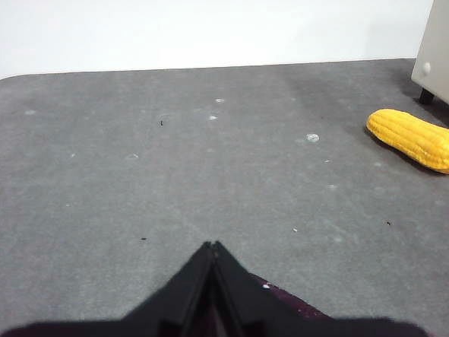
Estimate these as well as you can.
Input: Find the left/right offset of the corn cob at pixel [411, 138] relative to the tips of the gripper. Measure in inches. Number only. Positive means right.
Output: 8.6
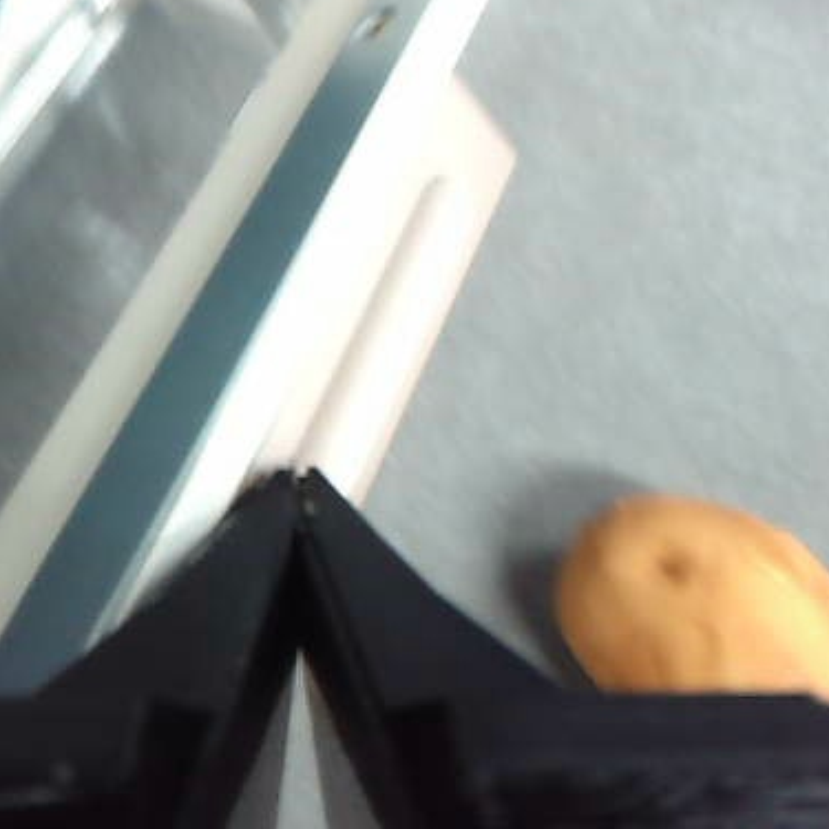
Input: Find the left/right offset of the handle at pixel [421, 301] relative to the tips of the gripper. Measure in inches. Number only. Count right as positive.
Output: 0.7
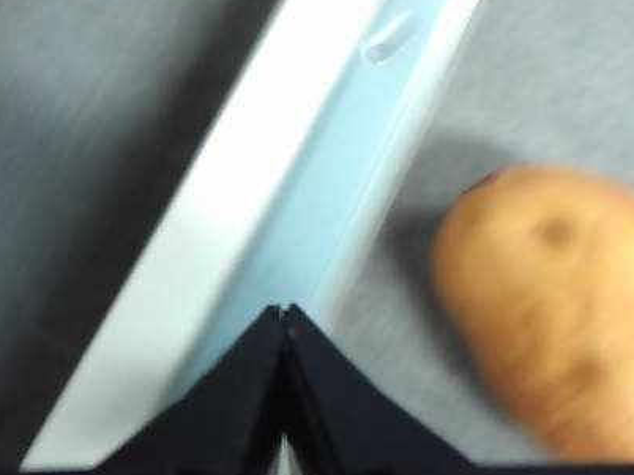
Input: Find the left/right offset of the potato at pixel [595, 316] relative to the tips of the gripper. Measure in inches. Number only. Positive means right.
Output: 3.0
